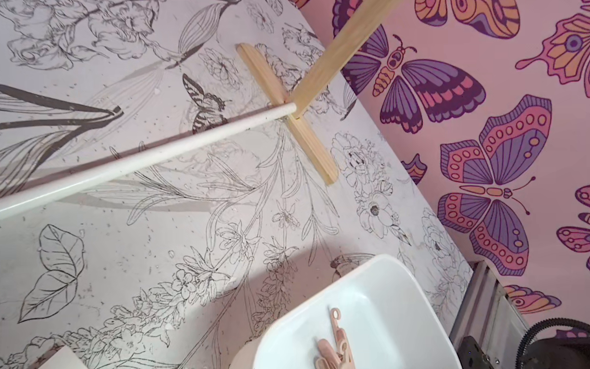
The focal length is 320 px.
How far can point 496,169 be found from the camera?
0.61 meters

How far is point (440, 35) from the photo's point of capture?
0.62m

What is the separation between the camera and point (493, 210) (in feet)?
2.07

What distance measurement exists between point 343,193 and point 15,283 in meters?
0.39

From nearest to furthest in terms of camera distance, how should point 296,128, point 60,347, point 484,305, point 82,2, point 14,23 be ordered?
point 60,347, point 14,23, point 82,2, point 296,128, point 484,305

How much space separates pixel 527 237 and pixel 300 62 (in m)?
0.49

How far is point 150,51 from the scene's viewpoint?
0.37 metres

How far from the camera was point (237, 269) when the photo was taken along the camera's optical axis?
1.004ft

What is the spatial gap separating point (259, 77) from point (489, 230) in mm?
502

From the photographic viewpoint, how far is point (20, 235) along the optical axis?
207 mm

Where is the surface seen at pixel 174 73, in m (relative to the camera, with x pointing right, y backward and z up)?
(-0.143, -0.380, 0.119)

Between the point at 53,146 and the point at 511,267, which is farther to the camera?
the point at 511,267

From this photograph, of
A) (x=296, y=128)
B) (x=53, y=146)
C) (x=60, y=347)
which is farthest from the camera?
(x=296, y=128)

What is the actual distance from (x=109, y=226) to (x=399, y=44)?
59.8 centimetres

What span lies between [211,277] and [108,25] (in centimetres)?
28.0

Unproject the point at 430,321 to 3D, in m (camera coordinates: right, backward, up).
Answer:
(0.145, -0.354, -0.140)

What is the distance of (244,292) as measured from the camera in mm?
299

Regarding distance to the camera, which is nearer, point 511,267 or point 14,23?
point 14,23

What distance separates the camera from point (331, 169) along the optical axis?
18.54 inches

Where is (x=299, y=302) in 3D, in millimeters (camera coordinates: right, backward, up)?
(3, -334, -117)

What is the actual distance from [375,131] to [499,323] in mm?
379

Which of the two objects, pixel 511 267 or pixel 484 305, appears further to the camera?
pixel 511 267

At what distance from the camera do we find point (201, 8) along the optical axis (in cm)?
47.4
